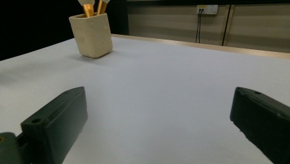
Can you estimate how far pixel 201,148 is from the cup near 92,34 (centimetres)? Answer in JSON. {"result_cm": 34.9}
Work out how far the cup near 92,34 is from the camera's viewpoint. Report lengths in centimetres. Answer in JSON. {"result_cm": 37.7}
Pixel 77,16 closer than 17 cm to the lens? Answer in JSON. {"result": false}
